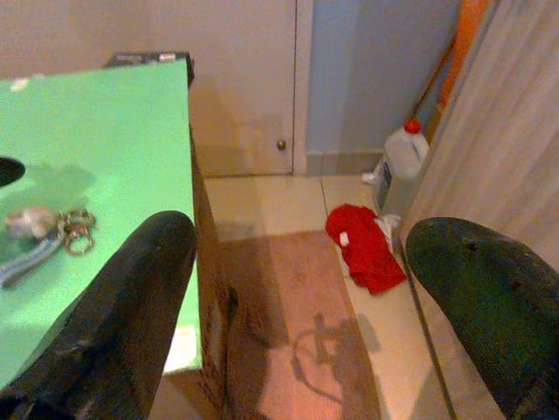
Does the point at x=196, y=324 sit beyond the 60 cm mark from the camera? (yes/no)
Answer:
No.
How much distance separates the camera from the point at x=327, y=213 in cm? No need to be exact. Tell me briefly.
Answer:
It's 105 cm away.
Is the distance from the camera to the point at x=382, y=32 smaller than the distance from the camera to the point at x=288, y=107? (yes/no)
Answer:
Yes.
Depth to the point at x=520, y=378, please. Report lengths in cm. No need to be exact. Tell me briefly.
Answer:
The camera is 7 cm from the point at x=520, y=378.
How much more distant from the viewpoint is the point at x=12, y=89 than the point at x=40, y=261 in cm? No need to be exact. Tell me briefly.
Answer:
22 cm more distance.
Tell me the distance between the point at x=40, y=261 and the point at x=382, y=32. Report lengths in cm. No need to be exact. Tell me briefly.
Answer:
Best guess: 84 cm.
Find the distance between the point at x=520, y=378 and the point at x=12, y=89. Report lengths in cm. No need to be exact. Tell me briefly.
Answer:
Just about 66 cm.
